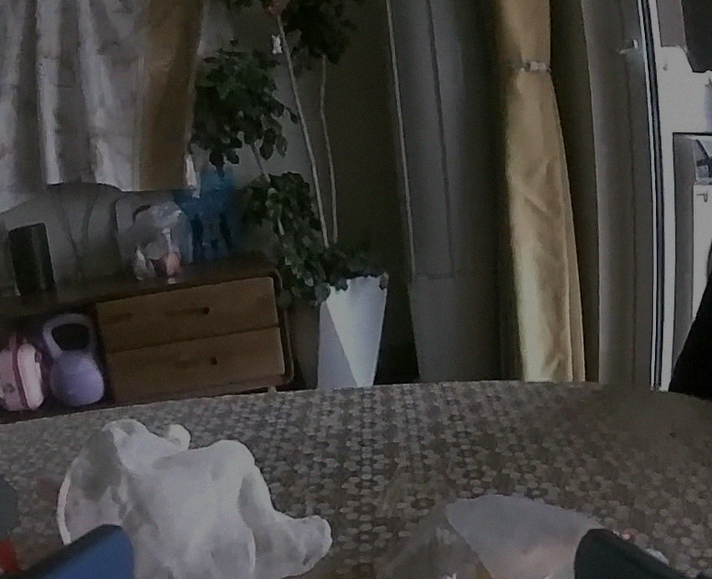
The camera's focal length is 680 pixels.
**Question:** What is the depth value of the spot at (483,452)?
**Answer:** 2.1 feet

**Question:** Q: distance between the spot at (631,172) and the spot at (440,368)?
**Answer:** 2.6 feet

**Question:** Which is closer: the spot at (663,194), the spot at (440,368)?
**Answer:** the spot at (663,194)

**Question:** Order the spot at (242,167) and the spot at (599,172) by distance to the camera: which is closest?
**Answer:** the spot at (599,172)

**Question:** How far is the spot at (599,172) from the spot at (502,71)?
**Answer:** 1.2 feet

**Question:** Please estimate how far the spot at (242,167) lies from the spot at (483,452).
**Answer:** 5.2 feet

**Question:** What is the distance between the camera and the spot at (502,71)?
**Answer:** 5.4 feet

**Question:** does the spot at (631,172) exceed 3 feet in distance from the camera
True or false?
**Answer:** true

